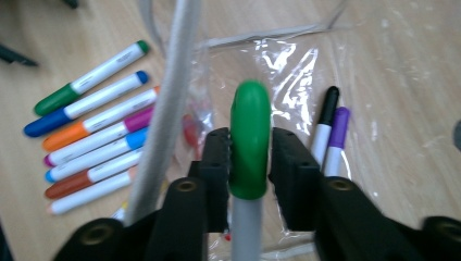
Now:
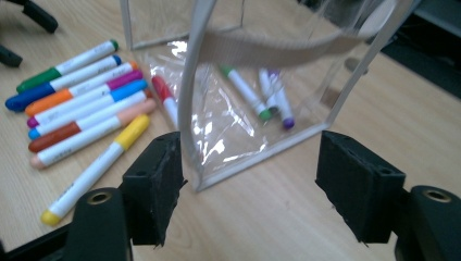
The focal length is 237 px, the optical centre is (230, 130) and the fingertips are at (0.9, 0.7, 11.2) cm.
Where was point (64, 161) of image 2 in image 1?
[78, 209]
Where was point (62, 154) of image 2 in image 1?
[75, 206]
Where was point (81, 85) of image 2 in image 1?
[98, 117]
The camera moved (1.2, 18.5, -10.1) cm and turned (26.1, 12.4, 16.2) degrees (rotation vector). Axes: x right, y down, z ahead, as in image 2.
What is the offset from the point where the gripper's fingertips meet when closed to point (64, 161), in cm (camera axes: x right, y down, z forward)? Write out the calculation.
In image 1: (78, 209)
Lens distortion: small
Corrected for the turn = (78, 209) rotated by (-26.1, -12.4, -16.2) degrees = (-35, 498)
Shift in y = 498 - 161 = 337 px
Pixels from centre = 498 - 130 = 368 px
Depth = (focal length × move down - pixels from centre × move ahead) / shift = (237 × 18.5 - 368 × (-10.1)) / 337 = (4384.5 - (-3716.8)) / 337 = 8101.3 / 337 = 24.0 cm
Right of the camera = (x - centre x) × depth / focal length = (64 - 230) × 24.0 / 237 = -16.8 cm
Down from the camera = (y - centre y) × depth / focal length = (161 - 130) × 24.0 / 237 = 3.1 cm
From the fingertips = (right, down, depth) - fingertips = (-16.8, 3.1, 24.0) - (0.9, 0.7, 11.2) = (-17.7, 2.4, 12.8) cm
Between the fingers? no
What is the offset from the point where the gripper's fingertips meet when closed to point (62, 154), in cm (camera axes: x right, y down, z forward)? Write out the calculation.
In image 1: (75, 206)
Lens distortion: small
Corrected for the turn = (75, 206) rotated by (-26.1, -12.4, -16.2) degrees = (-41, 494)
Shift in y = 494 - 154 = 340 px
Pixels from centre = 494 - 130 = 364 px
Depth = (focal length × move down - pixels from centre × move ahead) / shift = (237 × 18.5 - 364 × (-10.1)) / 340 = (4384.5 - (-3676.4)) / 340 = 8060.9 / 340 = 23.7 cm
Right of the camera = (x - centre x) × depth / focal length = (62 - 230) × 23.7 / 237 = -16.8 cm
Down from the camera = (y - centre y) × depth / focal length = (154 - 130) × 23.7 / 237 = 2.4 cm
From the fingertips = (right, down, depth) - fingertips = (-16.8, 2.4, 23.7) - (0.9, 0.7, 11.2) = (-17.7, 1.7, 12.5) cm
Between the fingers? no
